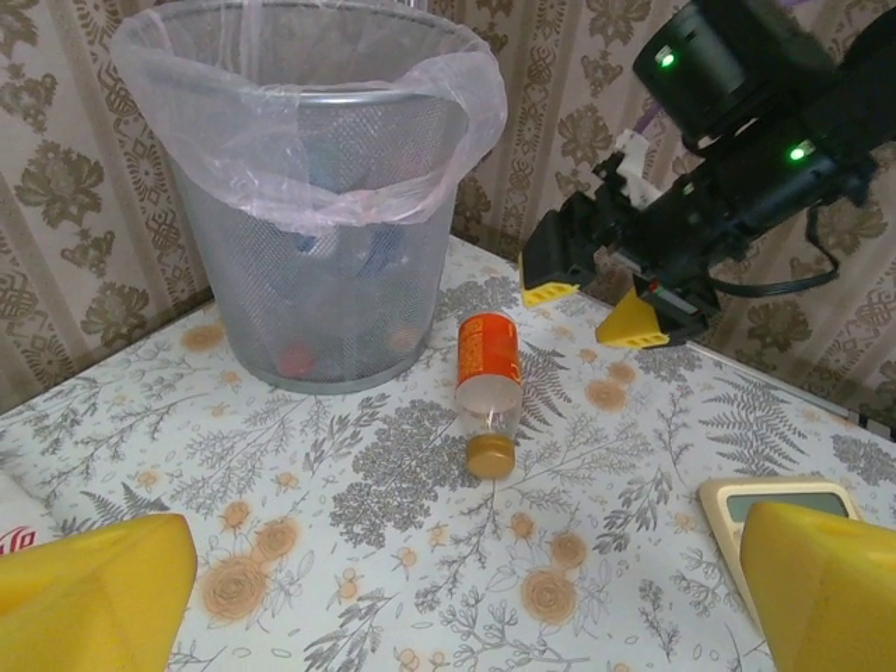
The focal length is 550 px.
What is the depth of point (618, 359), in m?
0.59
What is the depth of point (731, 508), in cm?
43.2
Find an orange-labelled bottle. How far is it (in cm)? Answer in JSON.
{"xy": [487, 375], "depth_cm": 46.9}
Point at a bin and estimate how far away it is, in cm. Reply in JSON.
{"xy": [336, 301], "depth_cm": 43.5}
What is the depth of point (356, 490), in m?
0.44
